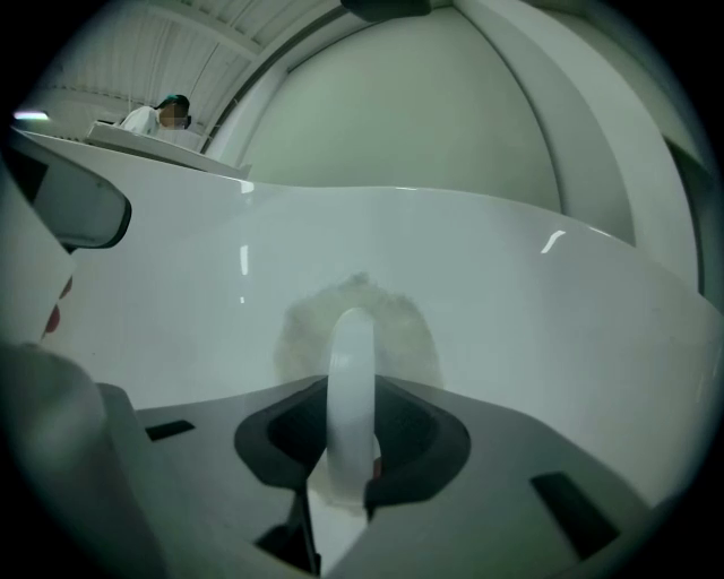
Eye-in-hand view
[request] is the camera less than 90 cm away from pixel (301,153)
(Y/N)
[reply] Y.
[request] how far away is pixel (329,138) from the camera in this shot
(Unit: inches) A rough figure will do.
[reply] 21 in.
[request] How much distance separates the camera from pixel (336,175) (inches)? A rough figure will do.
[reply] 19 in.
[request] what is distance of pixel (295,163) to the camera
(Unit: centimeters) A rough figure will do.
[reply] 61 cm.
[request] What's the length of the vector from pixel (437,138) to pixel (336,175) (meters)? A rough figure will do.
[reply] 0.32 m.
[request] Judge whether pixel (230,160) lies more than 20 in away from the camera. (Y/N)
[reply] Y.
